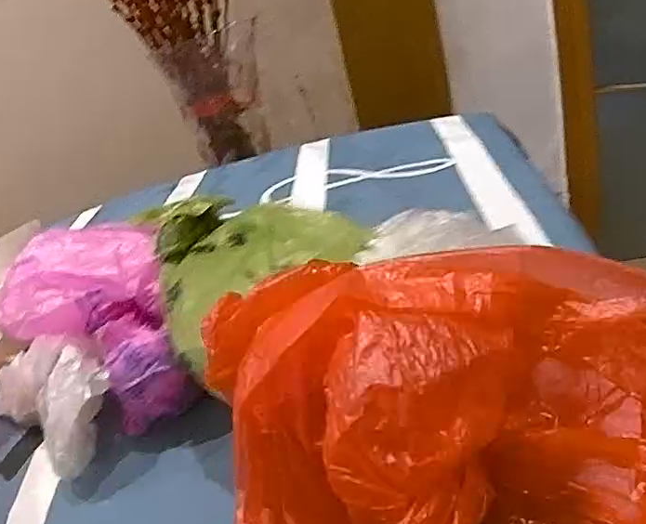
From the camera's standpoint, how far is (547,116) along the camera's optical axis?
954 millimetres

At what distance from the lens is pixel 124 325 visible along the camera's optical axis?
253mm

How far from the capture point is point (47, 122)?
38.63 inches

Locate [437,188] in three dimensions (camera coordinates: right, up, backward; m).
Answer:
(0.080, 0.055, -0.406)

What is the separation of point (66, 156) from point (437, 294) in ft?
3.53

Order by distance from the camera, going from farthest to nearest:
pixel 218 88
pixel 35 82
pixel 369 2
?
pixel 35 82 → pixel 369 2 → pixel 218 88

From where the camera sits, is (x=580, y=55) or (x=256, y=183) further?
(x=580, y=55)

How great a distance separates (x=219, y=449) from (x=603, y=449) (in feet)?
0.57

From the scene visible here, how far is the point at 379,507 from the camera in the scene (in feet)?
0.29

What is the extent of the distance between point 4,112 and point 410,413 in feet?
3.74

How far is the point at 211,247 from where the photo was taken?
0.809 ft

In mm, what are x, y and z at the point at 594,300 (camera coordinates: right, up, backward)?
(51, -6, -99)

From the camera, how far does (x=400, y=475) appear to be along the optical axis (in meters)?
0.09

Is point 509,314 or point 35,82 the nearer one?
point 509,314

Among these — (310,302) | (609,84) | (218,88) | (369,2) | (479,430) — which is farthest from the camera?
(609,84)

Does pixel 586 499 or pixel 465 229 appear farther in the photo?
pixel 465 229

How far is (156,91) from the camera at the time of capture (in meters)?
0.96

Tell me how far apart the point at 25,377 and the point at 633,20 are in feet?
4.44

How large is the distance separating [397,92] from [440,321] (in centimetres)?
90.1

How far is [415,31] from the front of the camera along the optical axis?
883 mm

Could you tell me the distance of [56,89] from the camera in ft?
3.13

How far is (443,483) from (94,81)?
3.415ft

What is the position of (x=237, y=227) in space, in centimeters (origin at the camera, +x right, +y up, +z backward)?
(-3.7, 1.6, -24.5)
